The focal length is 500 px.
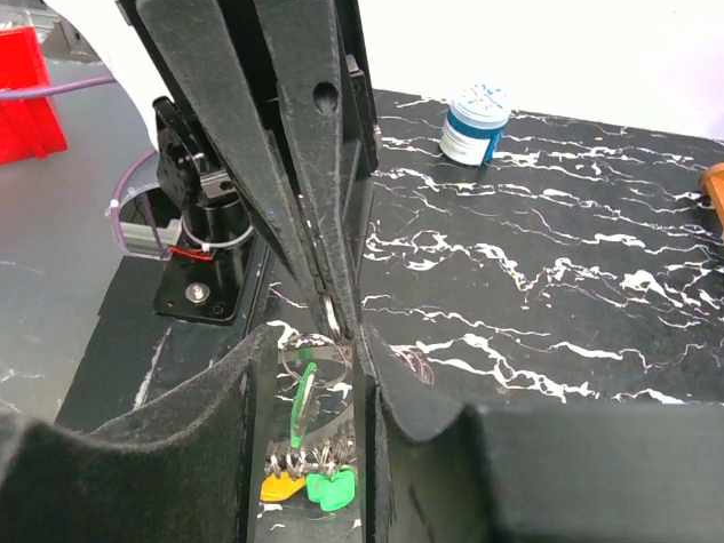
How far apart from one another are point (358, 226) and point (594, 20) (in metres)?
0.53

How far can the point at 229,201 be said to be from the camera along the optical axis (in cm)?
38.3

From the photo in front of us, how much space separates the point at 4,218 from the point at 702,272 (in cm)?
68.2

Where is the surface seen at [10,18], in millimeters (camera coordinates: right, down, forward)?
(-469, -338, 636)

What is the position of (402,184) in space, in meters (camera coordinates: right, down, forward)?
(0.042, -0.093, 0.536)

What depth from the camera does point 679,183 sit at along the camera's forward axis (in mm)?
592

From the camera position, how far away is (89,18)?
36.8 cm

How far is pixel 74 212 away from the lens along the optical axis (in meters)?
0.46

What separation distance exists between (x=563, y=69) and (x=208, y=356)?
0.54 meters

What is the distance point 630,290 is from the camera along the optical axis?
48.5 centimetres

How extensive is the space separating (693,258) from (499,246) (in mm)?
205

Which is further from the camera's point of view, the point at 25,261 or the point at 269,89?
the point at 25,261

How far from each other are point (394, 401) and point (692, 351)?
469 mm

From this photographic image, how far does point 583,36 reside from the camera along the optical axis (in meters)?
0.59

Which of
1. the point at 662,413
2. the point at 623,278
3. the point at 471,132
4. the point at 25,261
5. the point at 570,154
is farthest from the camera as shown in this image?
the point at 570,154

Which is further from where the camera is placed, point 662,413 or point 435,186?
point 435,186

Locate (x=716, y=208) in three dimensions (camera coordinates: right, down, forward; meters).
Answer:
(0.375, -0.067, 0.540)

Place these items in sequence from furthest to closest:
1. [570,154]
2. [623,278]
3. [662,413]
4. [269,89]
[570,154]
[623,278]
[269,89]
[662,413]

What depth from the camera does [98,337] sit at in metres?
0.39

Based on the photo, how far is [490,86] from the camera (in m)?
0.54

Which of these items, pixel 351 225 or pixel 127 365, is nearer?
pixel 351 225

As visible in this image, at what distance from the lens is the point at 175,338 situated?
39.5 centimetres

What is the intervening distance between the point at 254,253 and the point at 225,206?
7.2cm
